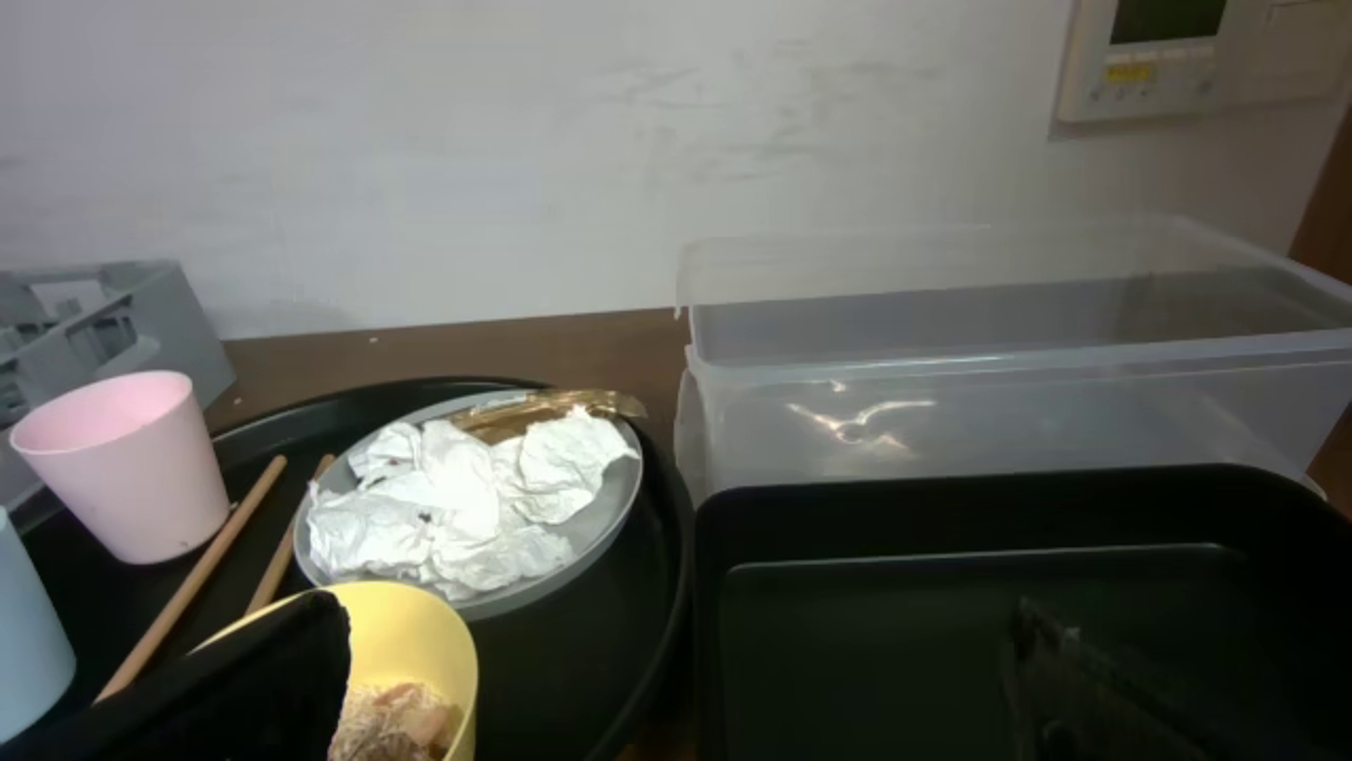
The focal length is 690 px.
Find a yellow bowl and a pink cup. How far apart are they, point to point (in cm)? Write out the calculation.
Yellow bowl: pixel (410, 637), depth ≈ 27.6 cm
Pink cup: pixel (115, 442), depth ≈ 32.1 cm
Difference across the image ≈ 17.4 cm
Depth difference = 32.1 - 27.6 = 4.5 cm
Total distance = √(difference across the image² + depth difference²) = √(17.4² + 4.5²) = 18.0 cm
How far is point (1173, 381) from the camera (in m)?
0.302
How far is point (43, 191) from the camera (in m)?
0.572
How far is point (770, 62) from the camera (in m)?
0.531
